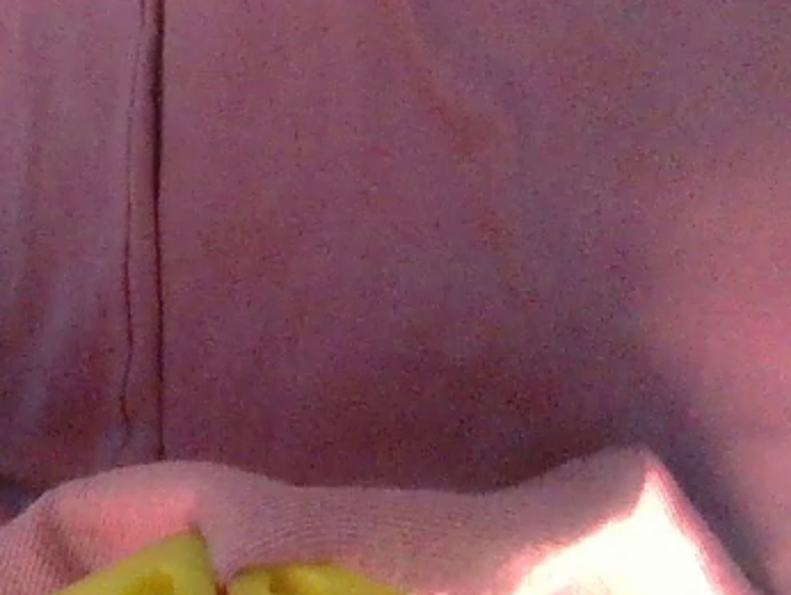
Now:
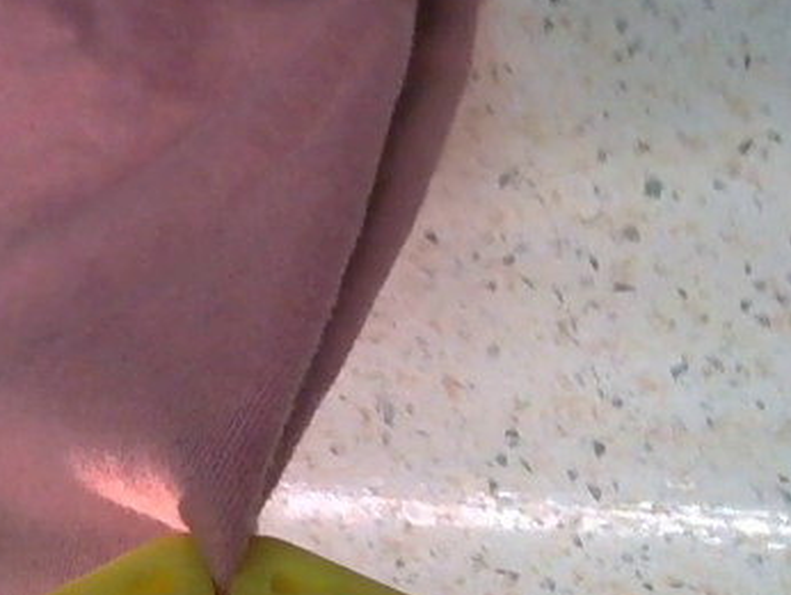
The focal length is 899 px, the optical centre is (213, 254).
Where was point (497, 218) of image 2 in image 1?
out of view
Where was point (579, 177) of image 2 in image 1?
out of view
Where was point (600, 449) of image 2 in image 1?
out of view
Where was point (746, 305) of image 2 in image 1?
out of view
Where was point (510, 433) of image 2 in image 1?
out of view
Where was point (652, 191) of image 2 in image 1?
out of view
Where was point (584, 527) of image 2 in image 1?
out of view
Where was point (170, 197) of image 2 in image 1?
out of view
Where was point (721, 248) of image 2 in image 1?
out of view
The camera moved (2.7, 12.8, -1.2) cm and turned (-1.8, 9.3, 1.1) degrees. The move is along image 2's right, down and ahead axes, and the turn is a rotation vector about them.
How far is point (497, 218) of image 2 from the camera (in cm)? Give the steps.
Match in image 1: out of view, so can't triangulate
Estimated depth ≈ 19.5 cm
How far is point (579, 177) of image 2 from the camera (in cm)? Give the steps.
Match in image 1: out of view, so can't triangulate
Estimated depth ≈ 18.7 cm
